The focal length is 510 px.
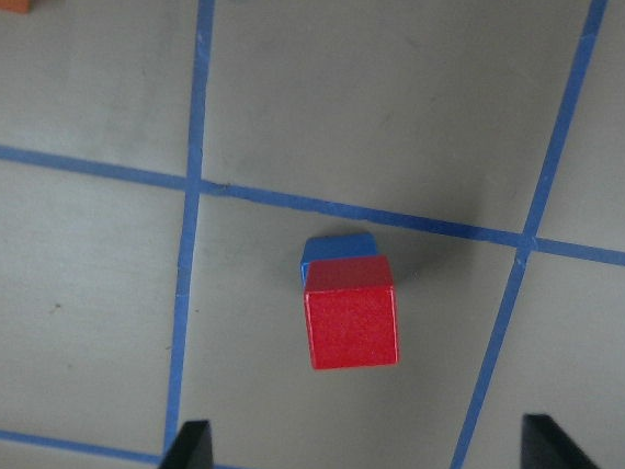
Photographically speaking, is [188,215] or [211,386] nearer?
[188,215]

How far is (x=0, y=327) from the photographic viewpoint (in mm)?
396

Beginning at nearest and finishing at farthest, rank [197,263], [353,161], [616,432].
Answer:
[353,161] < [197,263] < [616,432]

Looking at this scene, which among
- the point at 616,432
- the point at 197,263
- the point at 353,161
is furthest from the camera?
the point at 616,432

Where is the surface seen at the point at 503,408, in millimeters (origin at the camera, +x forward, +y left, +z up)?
(396, -151, -137)

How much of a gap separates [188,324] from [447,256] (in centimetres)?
20.0

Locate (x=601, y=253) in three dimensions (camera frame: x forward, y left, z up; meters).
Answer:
(0.355, -0.204, -0.014)

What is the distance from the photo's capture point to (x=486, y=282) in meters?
0.365

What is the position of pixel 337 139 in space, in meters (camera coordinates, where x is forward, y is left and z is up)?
(0.342, -0.017, 0.063)

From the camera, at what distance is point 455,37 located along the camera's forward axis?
1.048ft

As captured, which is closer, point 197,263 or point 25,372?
point 197,263

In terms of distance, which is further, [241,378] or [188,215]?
[241,378]

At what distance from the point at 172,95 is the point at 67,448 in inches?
12.07

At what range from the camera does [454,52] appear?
0.322 meters

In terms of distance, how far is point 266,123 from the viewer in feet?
1.119

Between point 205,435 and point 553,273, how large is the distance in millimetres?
301

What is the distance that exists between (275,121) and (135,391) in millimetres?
242

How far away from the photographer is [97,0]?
1.063ft

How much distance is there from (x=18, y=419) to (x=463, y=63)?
1.436ft

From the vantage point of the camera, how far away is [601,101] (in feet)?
1.067

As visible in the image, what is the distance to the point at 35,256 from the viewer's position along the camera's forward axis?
1.238ft

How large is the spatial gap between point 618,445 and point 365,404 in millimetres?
209

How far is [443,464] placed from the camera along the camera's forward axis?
414 mm
